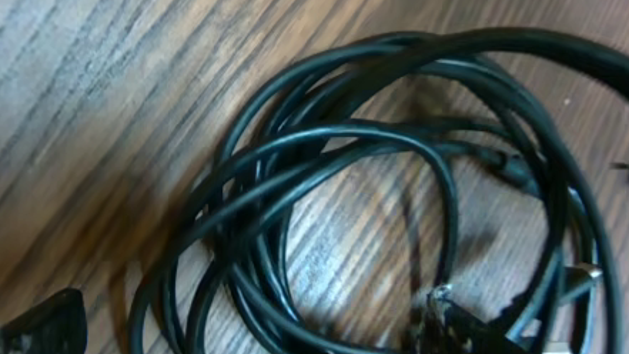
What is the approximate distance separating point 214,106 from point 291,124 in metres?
0.023

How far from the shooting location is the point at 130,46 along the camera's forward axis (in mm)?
115

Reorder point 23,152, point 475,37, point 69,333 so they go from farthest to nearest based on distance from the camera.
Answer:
point 475,37
point 23,152
point 69,333

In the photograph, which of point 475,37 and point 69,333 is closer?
point 69,333

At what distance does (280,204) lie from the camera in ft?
0.406

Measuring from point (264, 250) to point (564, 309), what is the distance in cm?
13.3

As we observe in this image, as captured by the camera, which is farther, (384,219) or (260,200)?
(384,219)

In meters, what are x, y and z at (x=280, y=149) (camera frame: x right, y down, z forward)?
(-0.010, -0.008, 0.126)

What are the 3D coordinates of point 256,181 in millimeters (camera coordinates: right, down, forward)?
(-16, 1, 128)

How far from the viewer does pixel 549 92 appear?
183 millimetres

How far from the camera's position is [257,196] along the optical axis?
0.122m

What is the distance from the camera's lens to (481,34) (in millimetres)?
130

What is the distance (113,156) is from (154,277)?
0.110ft

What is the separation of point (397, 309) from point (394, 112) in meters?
0.065

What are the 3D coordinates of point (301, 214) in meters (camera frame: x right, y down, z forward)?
(-0.004, 0.011, 0.142)

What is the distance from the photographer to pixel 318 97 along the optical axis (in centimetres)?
13.5

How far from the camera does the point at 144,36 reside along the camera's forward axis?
0.117m

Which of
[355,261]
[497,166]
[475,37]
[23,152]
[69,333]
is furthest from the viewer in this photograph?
[497,166]

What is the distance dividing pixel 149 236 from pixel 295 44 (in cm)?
6.9

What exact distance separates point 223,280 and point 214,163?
33mm

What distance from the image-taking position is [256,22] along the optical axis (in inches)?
5.12

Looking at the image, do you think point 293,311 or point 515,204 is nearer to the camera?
point 293,311

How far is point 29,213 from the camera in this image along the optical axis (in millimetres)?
108
